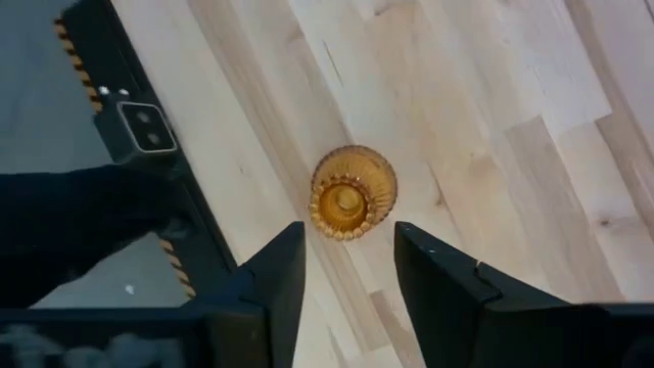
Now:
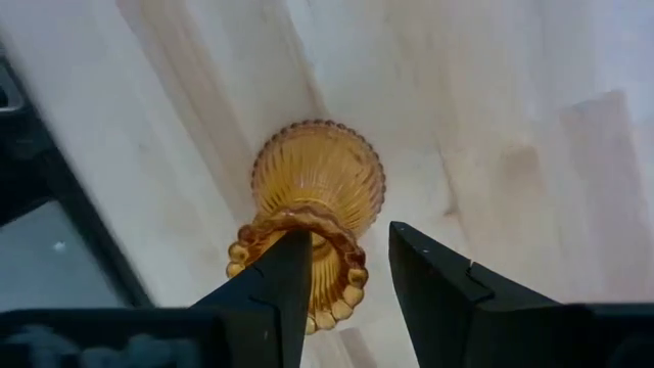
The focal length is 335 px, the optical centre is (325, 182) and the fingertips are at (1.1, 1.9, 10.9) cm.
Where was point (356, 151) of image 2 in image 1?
[373, 160]
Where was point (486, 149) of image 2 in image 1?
[458, 158]
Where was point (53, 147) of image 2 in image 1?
[188, 173]
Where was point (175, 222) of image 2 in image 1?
[259, 218]
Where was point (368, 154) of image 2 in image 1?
[384, 164]
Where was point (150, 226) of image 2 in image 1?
[243, 221]
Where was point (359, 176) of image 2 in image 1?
[380, 177]
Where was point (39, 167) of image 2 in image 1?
[179, 185]
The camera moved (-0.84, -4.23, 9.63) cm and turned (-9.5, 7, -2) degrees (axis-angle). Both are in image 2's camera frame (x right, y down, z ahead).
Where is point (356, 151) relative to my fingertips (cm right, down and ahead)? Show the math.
Match in image 1: (373, 160)
Lens distortion: small
With the camera's turn undone = (373, 160) rotated by (9.5, -7, 2) degrees = (334, 105)
Disparity in y = 105 - 151 = -46 px
Pixels from centre = 105 - 182 = -77 px
Depth = (focal length * move down - pixels from centre * move ahead) / disparity = (335 * (-4.23) - (-77) * 9.63) / (-46) = (-1417.05 - (-741.51)) / (-46) = -675.54 / (-46) = 14.7 cm
Right of the camera = (x - centre x) * depth / focal length = (356 - 325) * 14.7 / 335 = 1.4 cm
Down from the camera = (y - centre y) * depth / focal length = (151 - 182) * 14.7 / 335 = -1.4 cm
From the fingertips = (right, down, depth) - fingertips = (1.4, -1.4, 14.7) - (1.1, 1.9, 10.9) = (0.3, -3.3, 3.8) cm
Between the fingers? no
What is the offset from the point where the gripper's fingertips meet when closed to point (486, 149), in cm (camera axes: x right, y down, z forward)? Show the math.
Match in image 1: (458, 158)
Lens distortion: small
With the camera's turn undone = (458, 158) rotated by (9.5, -7, 2) degrees = (417, 107)
Disparity in x = 417 - 486 = -69 px
Pixels from centre = 417 - 325 = 92 px
Depth = (focal length * move right - pixels from centre * move ahead) / disparity = (335 * (-0.84) - 92 * 9.63) / (-69) = (-281.4 - 885.96) / (-69) = -1167.36 / (-69) = 16.9 cm
Right of the camera = (x - centre x) * depth / focal length = (486 - 325) * 16.9 / 335 = 8.1 cm
Down from the camera = (y - centre y) * depth / focal length = (149 - 182) * 16.9 / 335 = -1.7 cm
From the fingertips = (right, down, depth) - fingertips = (8.1, -1.7, 16.9) - (1.1, 1.9, 10.9) = (7.0, -3.6, 6.0) cm
Between the fingers? no
